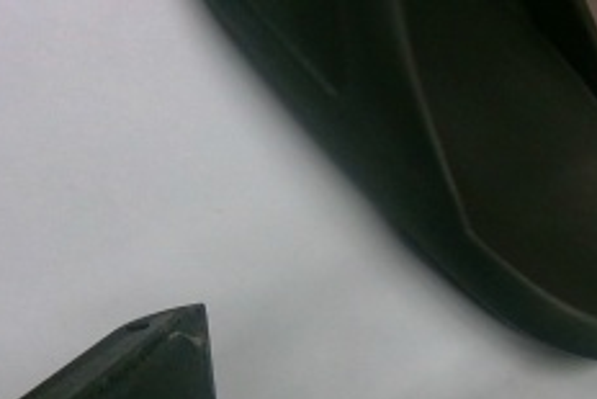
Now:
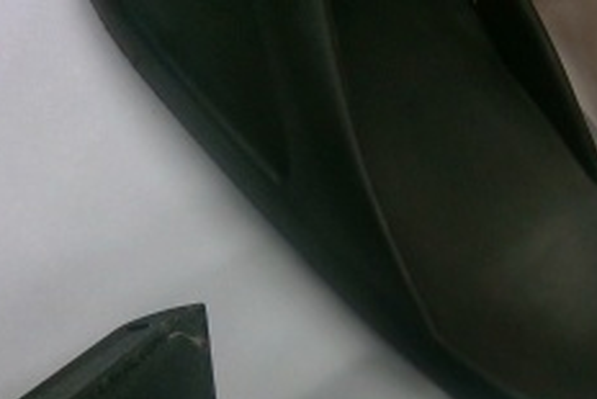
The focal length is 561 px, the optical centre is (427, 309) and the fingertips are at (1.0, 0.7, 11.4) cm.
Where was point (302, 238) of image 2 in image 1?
[351, 149]
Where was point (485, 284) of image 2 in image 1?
[518, 200]
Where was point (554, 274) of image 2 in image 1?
[585, 202]
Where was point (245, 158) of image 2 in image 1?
[306, 76]
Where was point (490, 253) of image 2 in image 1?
[524, 176]
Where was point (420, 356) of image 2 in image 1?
[457, 270]
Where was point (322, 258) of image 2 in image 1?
[369, 168]
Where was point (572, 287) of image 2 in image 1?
out of view
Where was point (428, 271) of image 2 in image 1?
[466, 183]
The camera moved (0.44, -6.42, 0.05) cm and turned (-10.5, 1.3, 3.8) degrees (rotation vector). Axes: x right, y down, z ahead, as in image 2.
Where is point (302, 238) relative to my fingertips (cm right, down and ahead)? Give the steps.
Match in image 1: (351, 149)
Lens distortion: small
With the camera's turn undone = (351, 149) rotated by (10.5, -1.3, -3.8) degrees = (317, 36)
Parallax in y = 36 − 238 = -202 px
Pixels from centre = 36 − 309 = -273 px
Depth = (focal length × move down − pixels from centre × move ahead) ÷ parallax = (561 × (-6.42) − (-273) × 0.05) ÷ (-202) = (-3601.62 − (-13.65)) ÷ (-202) = -3587.97 ÷ (-202) = 17.8 cm
Right of the camera = (x − centre x) × depth ÷ focal length = (302 − 427) × 17.8 ÷ 561 = -4.0 cm
Down from the camera = (y − centre y) × depth ÷ focal length = (238 − 309) × 17.8 ÷ 561 = -2.3 cm
From the fingertips = (right, down, depth) − fingertips = (-4.0, -2.3, 17.8) − (1.0, 0.7, 11.4) = (-5.0, -3.0, 6.4) cm
Would closing now pinch that exact spot? no
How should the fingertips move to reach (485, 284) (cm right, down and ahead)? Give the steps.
Match in image 1: (518, 200)
Lens distortion: small
With the camera's turn undone = (518, 200) rotated by (10.5, -1.3, -3.8) degrees = (498, 83)
Parallax in y = 83 − 284 = -201 px
Pixels from centre = 83 − 309 = -226 px
Depth = (focal length × move down − pixels from centre × move ahead) ÷ parallax = (561 × (-6.42) − (-226) × 0.05) ÷ (-201) = (-3601.62 − (-11.3)) ÷ (-201) = -3590.32 ÷ (-201) = 17.9 cm
Right of the camera = (x − centre x) × depth ÷ focal length = (485 − 427) × 17.9 ÷ 561 = 1.9 cm
Down from the camera = (y − centre y) × depth ÷ focal length = (284 − 309) × 17.9 ÷ 561 = -0.8 cm
From the fingertips = (right, down, depth) − fingertips = (1.9, -0.8, 17.9) − (1.0, 0.7, 11.4) = (0.9, -1.5, 6.5) cm
Would closing now pinch that exact spot? no
